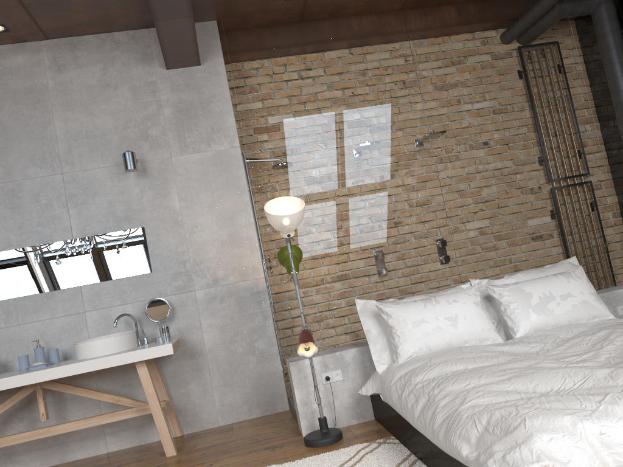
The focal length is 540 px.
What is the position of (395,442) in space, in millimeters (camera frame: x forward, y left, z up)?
(3107, -485, -1203)

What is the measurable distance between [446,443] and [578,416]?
23.0 inches

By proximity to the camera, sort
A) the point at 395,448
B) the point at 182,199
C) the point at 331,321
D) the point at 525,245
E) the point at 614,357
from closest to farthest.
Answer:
the point at 614,357, the point at 395,448, the point at 331,321, the point at 525,245, the point at 182,199

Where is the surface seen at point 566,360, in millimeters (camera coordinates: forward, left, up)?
(2739, -1296, -647)

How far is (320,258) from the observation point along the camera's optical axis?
394cm

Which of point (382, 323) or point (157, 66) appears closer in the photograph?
point (382, 323)

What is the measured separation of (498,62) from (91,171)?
340 cm

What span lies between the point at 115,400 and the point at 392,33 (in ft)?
11.4

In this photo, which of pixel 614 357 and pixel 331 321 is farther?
pixel 331 321

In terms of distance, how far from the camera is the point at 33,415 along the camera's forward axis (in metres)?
4.14

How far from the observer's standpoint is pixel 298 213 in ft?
10.9

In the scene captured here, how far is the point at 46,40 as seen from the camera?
444cm

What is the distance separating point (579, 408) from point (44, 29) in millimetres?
4480

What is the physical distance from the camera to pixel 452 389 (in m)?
2.59

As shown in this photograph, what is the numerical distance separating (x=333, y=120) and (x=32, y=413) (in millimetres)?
3207

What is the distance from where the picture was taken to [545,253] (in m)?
4.21

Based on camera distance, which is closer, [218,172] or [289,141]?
[289,141]

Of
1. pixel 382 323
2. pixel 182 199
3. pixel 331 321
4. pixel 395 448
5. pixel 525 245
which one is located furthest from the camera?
pixel 182 199

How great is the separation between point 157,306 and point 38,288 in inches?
37.0

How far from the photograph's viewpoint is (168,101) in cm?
454

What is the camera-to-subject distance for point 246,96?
13.1 ft

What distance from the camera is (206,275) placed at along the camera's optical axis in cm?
443

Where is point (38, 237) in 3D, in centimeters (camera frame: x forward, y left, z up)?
(428, 217, -3)
